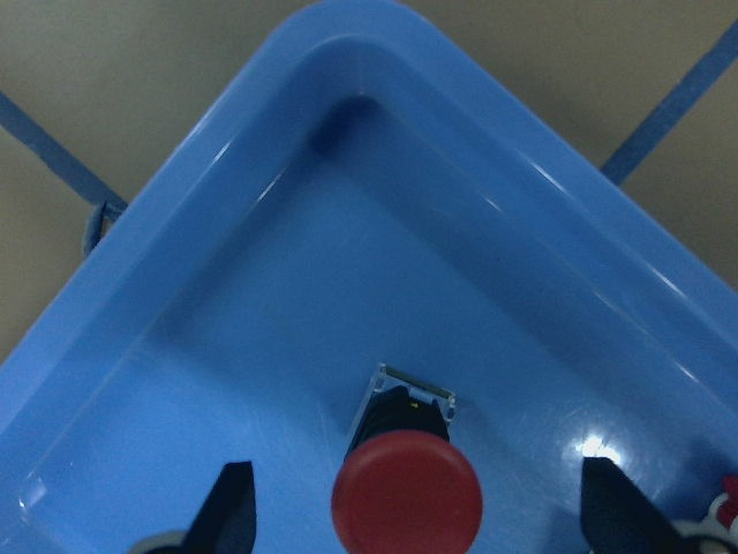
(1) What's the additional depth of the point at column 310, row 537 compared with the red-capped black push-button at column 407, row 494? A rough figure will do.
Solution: Roughly 69 mm farther from the camera.
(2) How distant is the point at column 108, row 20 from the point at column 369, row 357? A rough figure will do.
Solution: About 158 mm, straight-line.
